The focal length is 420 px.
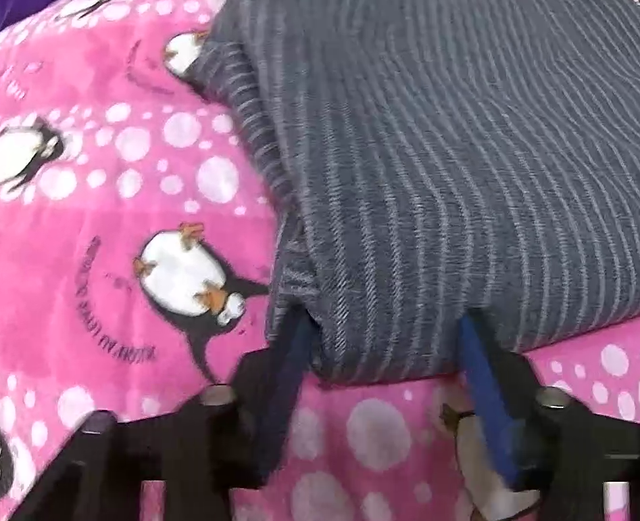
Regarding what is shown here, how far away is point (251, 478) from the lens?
70 millimetres

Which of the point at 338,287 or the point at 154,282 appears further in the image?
the point at 154,282

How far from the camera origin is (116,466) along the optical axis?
67 mm

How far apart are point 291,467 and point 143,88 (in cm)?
19.0

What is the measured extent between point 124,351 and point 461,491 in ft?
0.373

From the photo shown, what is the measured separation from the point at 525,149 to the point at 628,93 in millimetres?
98

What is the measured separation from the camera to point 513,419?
0.070 metres

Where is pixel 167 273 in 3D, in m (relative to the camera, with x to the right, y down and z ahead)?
(-0.055, 0.006, 0.144)

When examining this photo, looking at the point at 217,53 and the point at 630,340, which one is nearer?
the point at 630,340

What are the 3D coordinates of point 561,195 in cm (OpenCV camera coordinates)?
(8.2, -2.1, 12.3)

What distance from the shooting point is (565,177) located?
12.9 cm

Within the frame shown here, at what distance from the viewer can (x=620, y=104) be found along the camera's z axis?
15.9 cm

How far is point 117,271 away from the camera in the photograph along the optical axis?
5.53 inches

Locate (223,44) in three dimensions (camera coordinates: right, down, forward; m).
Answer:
(-0.051, -0.104, 0.183)

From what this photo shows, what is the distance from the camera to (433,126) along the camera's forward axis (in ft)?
0.480

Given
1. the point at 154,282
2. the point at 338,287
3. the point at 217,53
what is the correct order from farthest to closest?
the point at 217,53
the point at 154,282
the point at 338,287

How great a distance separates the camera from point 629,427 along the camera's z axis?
63mm

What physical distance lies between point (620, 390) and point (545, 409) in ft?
0.277

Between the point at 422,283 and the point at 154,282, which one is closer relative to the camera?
the point at 422,283

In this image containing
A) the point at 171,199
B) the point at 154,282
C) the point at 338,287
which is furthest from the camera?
the point at 171,199

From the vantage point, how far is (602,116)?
15.4 cm

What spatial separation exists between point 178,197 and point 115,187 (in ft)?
0.096

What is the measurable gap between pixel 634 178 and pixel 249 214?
15.7cm
